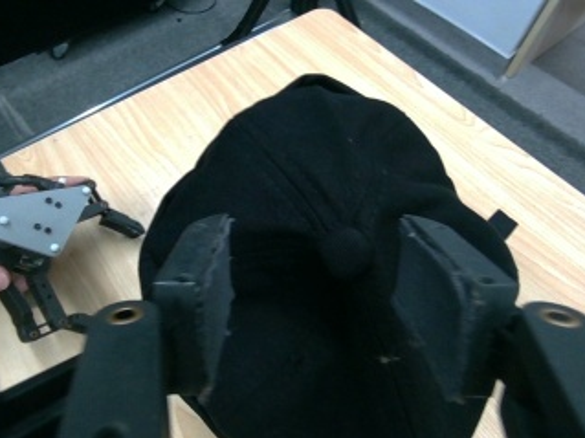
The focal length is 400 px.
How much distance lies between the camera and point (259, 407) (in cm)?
15.3

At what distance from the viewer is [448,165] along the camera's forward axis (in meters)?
0.47

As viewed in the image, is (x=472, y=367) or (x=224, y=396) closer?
(x=472, y=367)

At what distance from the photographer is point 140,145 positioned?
1.533 feet

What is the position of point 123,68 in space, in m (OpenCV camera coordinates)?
(-0.622, -0.554, 1.442)

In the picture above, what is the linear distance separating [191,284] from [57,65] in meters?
1.72

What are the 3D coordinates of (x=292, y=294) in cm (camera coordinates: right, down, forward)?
(0.0, 2.8, 15.0)

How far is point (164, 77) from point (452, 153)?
1.16 m

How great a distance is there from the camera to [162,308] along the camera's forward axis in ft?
0.23

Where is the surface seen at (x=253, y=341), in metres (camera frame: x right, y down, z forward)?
(-0.015, 0.049, 0.157)

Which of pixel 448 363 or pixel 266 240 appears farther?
pixel 266 240

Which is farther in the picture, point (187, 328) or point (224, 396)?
point (224, 396)

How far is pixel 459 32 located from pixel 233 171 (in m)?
1.59

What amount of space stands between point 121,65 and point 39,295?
1.37 m

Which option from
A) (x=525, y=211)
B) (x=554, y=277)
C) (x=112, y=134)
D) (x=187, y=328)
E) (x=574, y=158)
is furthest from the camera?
(x=574, y=158)

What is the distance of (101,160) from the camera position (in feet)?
1.49

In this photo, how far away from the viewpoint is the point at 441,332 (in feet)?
0.27

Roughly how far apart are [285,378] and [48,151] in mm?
441

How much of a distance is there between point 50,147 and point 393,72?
0.45 metres

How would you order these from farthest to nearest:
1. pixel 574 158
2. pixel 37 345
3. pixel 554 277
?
pixel 574 158 → pixel 554 277 → pixel 37 345

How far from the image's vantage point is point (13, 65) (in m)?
1.43

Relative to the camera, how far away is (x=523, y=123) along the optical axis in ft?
4.39

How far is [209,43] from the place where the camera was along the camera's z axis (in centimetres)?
153.0
